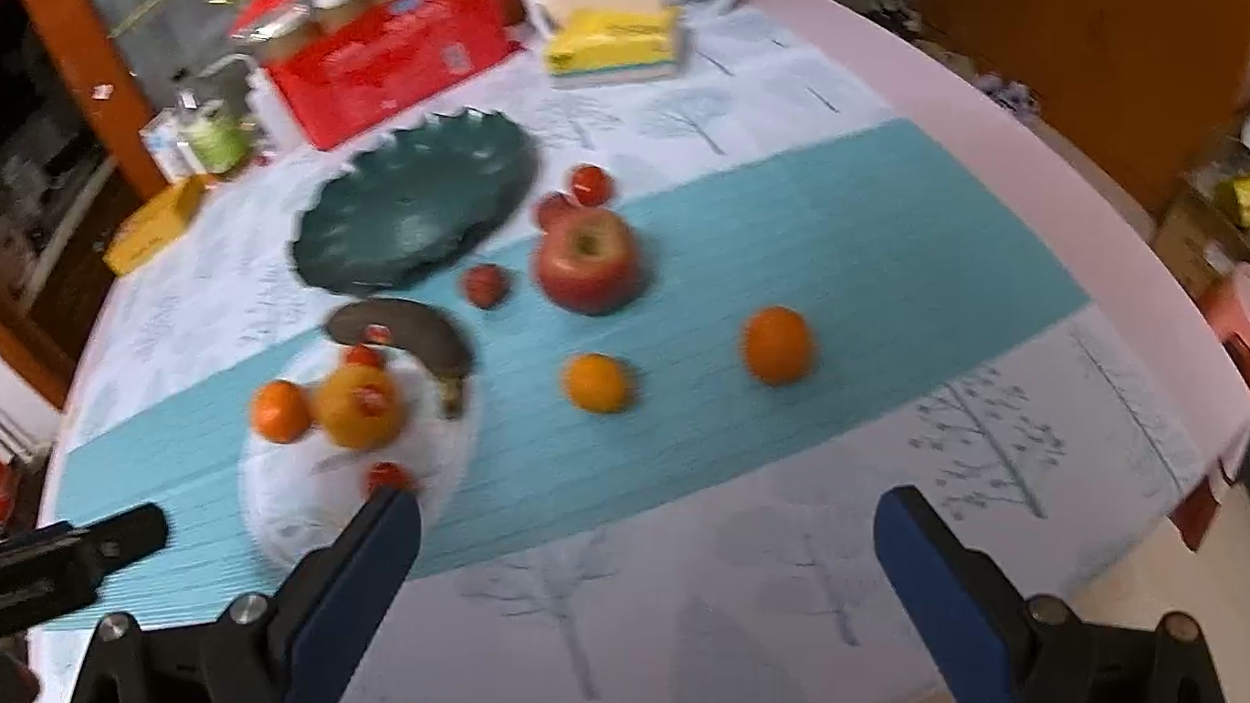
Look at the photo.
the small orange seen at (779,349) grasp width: 1.5 in
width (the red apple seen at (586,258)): 2.4 in
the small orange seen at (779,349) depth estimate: 10.8 in
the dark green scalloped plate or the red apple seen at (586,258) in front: The red apple
